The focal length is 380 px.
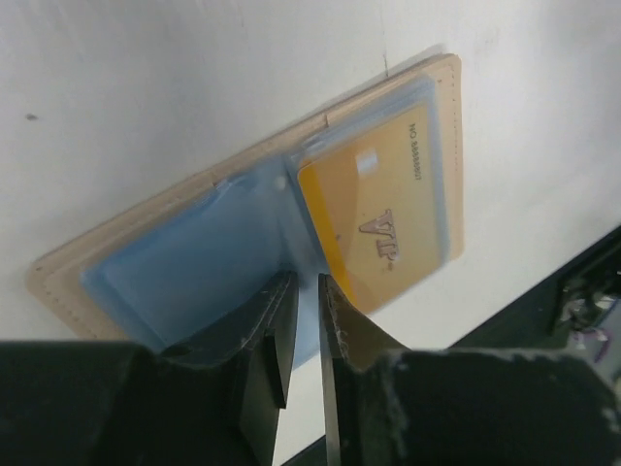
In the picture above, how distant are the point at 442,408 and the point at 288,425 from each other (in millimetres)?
194

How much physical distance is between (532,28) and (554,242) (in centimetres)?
16.1

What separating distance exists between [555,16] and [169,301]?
19.9 centimetres

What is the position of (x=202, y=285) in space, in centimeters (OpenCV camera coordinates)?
(-3.8, 1.7, 12.9)

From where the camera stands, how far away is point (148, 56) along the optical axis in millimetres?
97

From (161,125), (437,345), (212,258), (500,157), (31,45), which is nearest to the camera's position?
(31,45)

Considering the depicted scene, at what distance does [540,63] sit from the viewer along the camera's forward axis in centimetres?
17.4

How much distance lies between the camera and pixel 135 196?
11.1 centimetres

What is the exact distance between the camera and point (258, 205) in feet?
0.413

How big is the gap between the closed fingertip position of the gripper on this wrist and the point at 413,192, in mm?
58

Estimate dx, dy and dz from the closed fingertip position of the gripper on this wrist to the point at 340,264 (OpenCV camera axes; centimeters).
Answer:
(1.5, -0.5, 0.5)

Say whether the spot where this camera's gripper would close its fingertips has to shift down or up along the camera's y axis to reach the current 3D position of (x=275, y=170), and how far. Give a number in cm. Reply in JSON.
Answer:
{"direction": "up", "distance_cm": 3.8}

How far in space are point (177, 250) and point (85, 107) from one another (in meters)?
0.047

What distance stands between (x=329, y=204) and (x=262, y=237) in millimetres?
27

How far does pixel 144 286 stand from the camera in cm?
11.9

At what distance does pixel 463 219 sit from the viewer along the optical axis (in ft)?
0.649

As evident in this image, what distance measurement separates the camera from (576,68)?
0.624 feet

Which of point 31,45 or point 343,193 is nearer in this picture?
point 31,45

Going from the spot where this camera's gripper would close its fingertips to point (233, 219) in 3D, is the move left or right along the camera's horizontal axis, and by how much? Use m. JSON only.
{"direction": "left", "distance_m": 0.022}

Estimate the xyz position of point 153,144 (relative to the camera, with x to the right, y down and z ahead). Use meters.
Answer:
(-0.046, -0.026, 0.107)

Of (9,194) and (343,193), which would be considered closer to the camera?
(9,194)

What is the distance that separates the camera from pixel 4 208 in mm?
96

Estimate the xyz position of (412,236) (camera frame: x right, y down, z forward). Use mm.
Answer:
(44, 0, 170)

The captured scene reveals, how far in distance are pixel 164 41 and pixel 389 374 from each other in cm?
10.1

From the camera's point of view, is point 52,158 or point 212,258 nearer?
point 52,158

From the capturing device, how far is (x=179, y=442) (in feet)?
0.151

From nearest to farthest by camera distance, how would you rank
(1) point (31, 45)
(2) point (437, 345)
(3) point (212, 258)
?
(1) point (31, 45) < (3) point (212, 258) < (2) point (437, 345)
